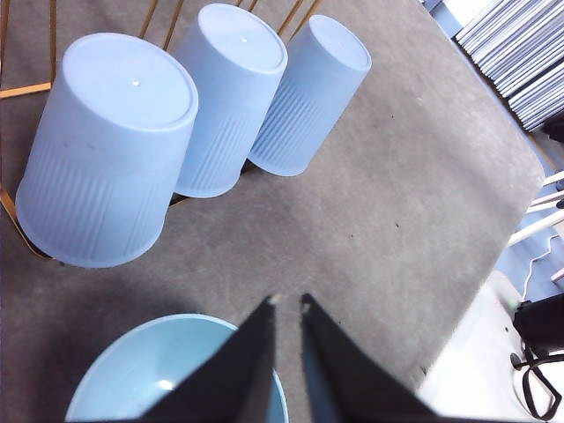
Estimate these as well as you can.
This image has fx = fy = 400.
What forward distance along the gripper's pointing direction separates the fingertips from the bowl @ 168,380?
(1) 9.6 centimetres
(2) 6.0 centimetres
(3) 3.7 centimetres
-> 1
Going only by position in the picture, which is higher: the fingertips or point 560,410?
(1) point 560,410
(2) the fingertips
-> 2
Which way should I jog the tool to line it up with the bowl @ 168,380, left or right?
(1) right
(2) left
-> 2
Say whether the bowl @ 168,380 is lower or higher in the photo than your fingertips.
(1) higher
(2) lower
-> 2
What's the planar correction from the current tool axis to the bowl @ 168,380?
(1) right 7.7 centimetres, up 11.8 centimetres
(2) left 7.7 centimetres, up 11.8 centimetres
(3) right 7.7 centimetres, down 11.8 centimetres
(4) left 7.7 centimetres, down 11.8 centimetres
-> 4
